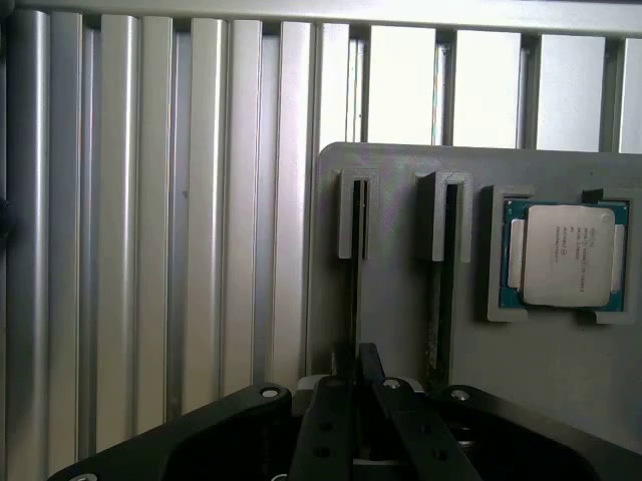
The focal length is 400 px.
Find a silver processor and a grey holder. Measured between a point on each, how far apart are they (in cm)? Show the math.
Silver processor: pixel (569, 254), depth ≈ 16.1 cm
Grey holder: pixel (562, 381), depth ≈ 17.7 cm
Difference across the image ≈ 5.9 cm
Depth difference = 17.7 − 16.1 = 1.6 cm
Total distance = √(difference across the image² + depth difference²) = √(5.9² + 1.6²) = 6.1 cm
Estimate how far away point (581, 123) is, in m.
0.183
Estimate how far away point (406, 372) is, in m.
0.175
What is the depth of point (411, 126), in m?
0.181
